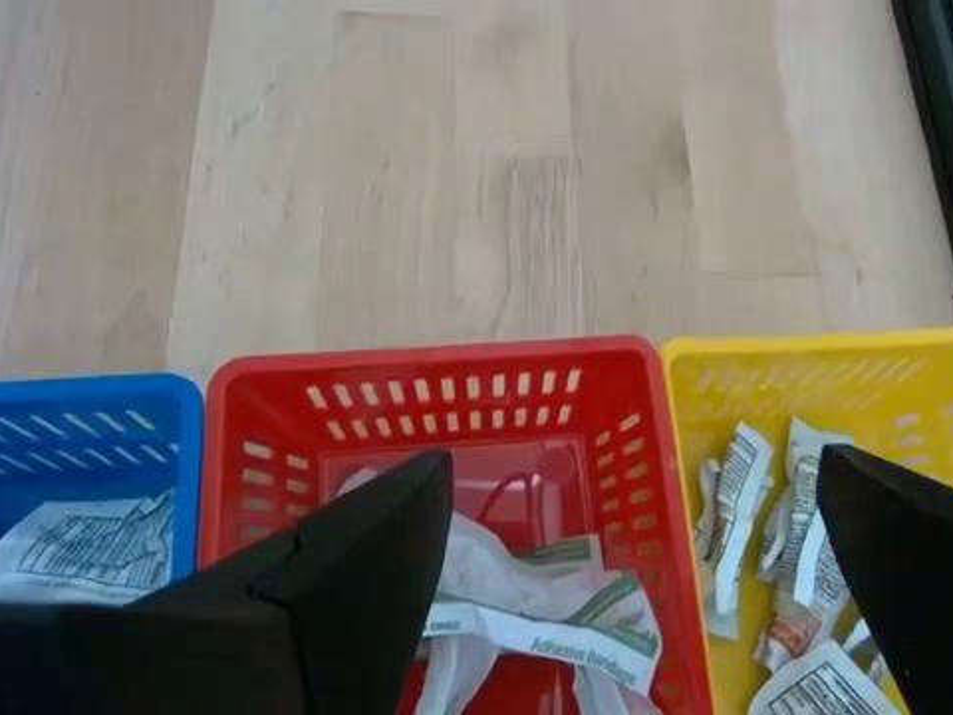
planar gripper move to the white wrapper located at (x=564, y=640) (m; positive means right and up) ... (-0.012, -0.062)
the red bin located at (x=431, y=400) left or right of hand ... left
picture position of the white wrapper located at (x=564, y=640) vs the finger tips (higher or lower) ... lower
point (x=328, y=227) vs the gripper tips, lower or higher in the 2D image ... higher
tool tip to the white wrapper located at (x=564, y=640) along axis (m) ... 0.027
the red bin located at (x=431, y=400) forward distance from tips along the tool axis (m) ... 0.071
